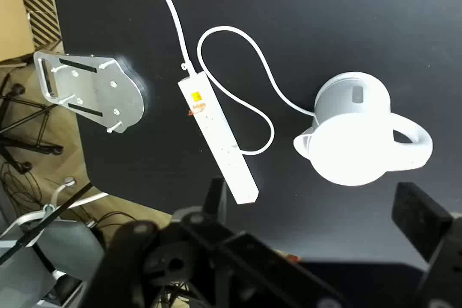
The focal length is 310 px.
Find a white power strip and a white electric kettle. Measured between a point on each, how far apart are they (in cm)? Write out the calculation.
White power strip: pixel (218, 137), depth ≈ 69.3 cm
White electric kettle: pixel (349, 147), depth ≈ 45.8 cm
Offset across the image ≈ 21.7 cm
Depth offset = 69.3 − 45.8 = 23.5 cm
Straight-line distance = √(offset across the image² + depth offset²) = √(21.7² + 23.5²) = 32.0 cm
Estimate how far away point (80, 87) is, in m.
0.75
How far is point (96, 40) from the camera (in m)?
0.68
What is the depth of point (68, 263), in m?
1.92
